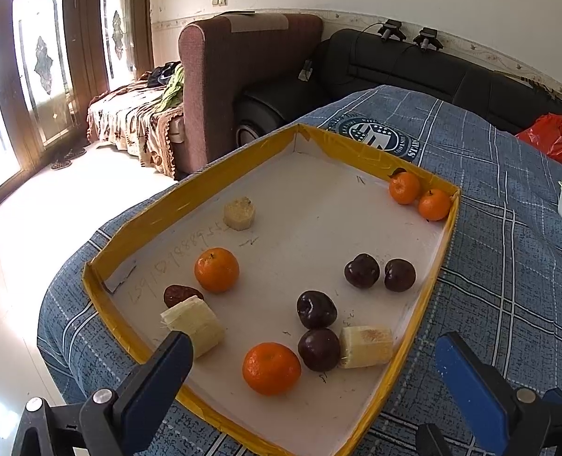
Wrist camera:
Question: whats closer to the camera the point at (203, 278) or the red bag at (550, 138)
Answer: the point at (203, 278)

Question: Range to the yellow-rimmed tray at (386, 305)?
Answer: 219 mm

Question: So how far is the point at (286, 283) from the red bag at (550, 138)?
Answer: 1215 mm

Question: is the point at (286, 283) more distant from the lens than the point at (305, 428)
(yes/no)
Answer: yes

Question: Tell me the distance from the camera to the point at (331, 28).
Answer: 1599 mm

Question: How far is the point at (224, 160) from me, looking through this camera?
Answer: 299 mm

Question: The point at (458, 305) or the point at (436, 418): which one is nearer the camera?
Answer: the point at (436, 418)

